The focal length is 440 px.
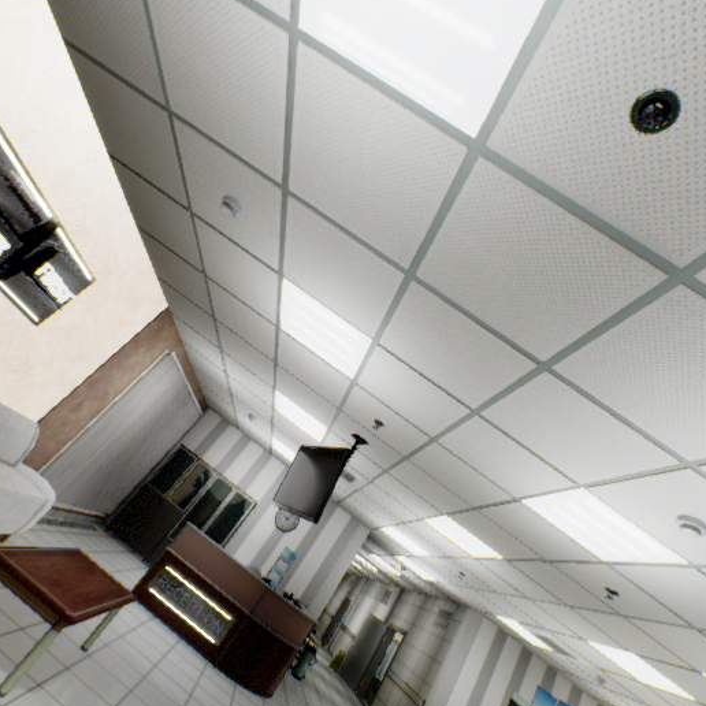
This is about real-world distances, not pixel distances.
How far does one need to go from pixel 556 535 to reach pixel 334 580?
22.8 ft

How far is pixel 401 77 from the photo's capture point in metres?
1.83

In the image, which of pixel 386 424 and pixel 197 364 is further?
pixel 197 364

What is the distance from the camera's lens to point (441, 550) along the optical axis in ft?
26.0

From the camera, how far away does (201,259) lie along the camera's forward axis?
14.9ft

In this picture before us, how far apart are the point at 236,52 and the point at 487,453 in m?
3.55

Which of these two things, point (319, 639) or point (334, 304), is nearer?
point (334, 304)

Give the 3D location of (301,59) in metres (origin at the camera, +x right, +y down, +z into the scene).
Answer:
(-0.24, -1.40, 2.05)

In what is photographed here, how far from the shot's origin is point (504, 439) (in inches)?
143

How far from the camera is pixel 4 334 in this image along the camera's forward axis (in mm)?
4308

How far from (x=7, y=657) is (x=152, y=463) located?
6801mm

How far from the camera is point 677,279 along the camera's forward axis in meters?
1.81

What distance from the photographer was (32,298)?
13.9 ft

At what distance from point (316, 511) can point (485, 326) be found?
3007mm

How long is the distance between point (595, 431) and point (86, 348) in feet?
18.4

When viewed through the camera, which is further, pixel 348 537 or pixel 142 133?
pixel 348 537

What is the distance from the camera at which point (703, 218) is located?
1567 mm

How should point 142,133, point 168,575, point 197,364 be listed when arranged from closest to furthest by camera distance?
point 142,133 < point 168,575 < point 197,364

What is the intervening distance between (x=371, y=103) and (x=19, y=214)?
3222mm

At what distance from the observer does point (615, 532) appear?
12.2ft

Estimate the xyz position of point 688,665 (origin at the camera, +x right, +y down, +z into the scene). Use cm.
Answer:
(383, 355, 502)

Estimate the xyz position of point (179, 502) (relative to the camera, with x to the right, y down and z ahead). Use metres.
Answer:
(-3.75, 3.25, 9.69)

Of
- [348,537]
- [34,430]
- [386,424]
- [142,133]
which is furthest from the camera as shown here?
[348,537]
